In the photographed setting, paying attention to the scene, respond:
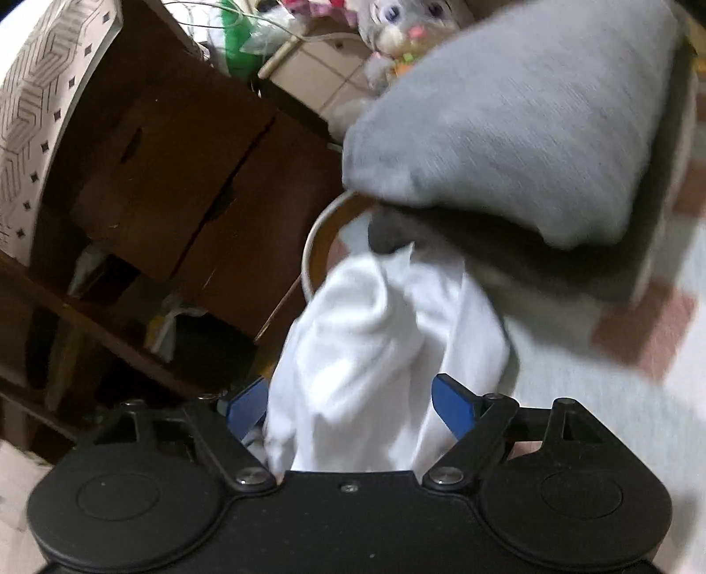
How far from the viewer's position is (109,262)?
0.50 m

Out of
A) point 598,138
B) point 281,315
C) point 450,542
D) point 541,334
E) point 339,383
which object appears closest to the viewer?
point 450,542

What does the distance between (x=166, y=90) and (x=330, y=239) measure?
1.146ft

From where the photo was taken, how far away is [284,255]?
51.8cm

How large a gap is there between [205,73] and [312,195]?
26.3 cm

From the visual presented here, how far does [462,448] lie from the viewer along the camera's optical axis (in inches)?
2.57

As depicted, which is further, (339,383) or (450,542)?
(339,383)

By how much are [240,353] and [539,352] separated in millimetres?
677

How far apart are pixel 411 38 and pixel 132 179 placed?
1.604 ft

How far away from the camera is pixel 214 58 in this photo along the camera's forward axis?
510 mm

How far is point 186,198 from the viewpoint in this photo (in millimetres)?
437

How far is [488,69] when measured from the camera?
0.14 metres

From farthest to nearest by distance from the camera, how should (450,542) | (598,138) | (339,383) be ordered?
(339,383)
(598,138)
(450,542)

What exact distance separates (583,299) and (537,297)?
0.151 feet

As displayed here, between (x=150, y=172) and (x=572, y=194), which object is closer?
(x=572, y=194)

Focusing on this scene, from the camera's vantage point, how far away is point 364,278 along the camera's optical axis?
0.20 meters

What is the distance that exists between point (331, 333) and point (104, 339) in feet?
1.35

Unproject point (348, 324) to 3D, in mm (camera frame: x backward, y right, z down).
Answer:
(-189, 1, 10)

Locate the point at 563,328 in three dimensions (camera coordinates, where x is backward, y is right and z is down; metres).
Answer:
(-0.220, 0.172, 0.018)

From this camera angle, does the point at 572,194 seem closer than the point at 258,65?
Yes

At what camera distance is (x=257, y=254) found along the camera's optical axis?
0.51 meters

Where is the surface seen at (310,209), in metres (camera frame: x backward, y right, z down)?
(-0.498, -0.057, -0.151)

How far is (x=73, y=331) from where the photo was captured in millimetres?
479
